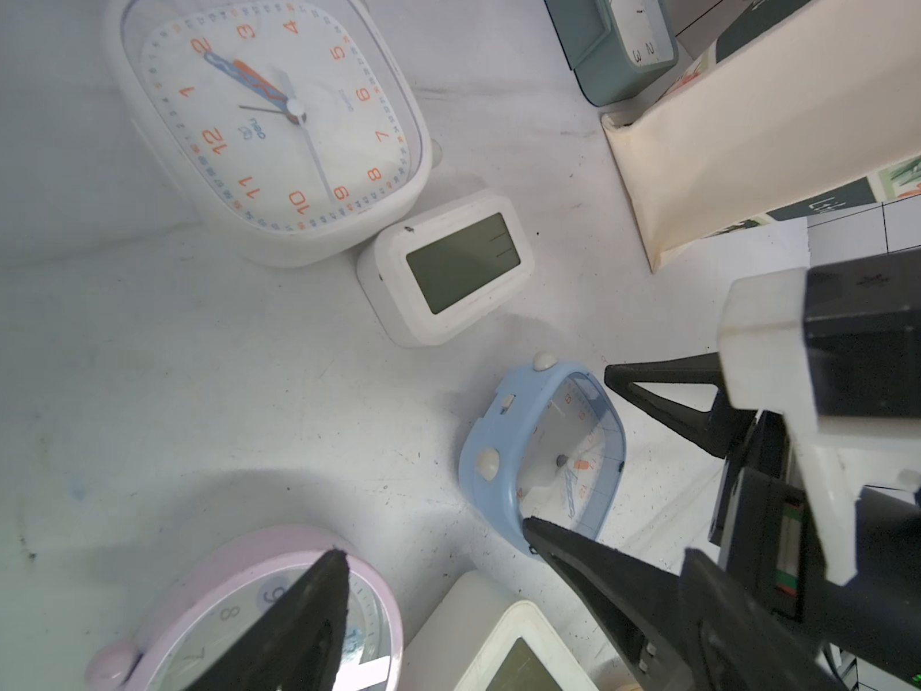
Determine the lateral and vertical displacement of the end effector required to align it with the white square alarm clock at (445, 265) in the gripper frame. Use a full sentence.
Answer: To line the gripper up with the white square alarm clock at (445, 265) in its own frame, it should move 2.8 cm to the left and 3.6 cm up.
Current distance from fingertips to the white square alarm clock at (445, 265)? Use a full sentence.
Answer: The distance separating the white square alarm clock at (445, 265) from the fingertips is 13.0 cm.
